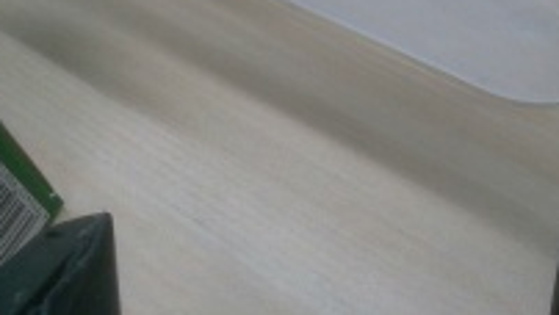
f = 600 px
Tell me how far it is between the surface at 253,139 and the surface at 535,81.

approx. 7.8 cm

How far apart, point to point, are the surface at 23,26 and the surface at 255,203?

approx. 10.0 cm

hey which is further back, the surface at 23,26 or the surface at 535,81

the surface at 23,26

